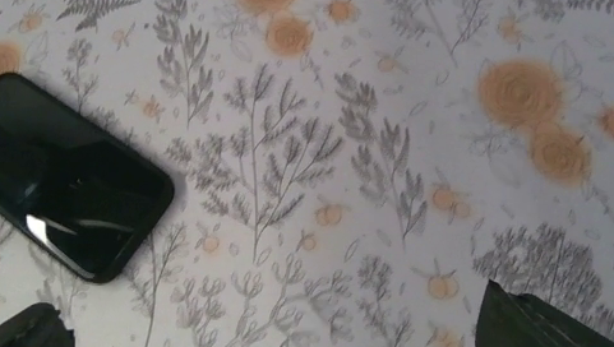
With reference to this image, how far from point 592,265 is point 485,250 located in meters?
0.052

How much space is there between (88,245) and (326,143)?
14.7 cm

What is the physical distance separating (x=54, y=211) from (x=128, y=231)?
0.048m

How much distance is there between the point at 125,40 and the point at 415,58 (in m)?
0.190

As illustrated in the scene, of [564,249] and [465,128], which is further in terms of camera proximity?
[465,128]

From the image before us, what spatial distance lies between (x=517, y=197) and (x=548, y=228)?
0.022 metres

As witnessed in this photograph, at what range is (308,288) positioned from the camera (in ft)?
0.970

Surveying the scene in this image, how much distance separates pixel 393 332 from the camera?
0.285 metres

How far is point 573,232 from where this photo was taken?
0.961ft

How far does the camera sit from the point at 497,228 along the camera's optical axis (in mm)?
297

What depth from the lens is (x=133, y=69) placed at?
34.8 centimetres

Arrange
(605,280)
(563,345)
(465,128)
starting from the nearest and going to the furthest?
(563,345) < (605,280) < (465,128)

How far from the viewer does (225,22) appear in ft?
1.160

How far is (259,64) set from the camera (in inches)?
13.42

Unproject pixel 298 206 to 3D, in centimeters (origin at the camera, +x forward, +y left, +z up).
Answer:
(31.0, 0.6, -1.8)

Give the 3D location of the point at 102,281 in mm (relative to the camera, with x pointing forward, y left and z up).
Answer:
(301, 113, -59)

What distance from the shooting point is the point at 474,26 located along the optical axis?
0.336 m

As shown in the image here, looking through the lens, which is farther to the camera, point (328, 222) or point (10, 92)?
point (10, 92)

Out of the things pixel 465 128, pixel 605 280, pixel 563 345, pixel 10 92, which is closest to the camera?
pixel 563 345

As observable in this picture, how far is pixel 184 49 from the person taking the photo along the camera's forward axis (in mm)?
350

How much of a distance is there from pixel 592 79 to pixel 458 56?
7.5cm

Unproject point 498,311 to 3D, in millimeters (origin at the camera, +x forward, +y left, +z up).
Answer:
(93, -31, -22)

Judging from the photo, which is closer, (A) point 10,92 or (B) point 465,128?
(B) point 465,128
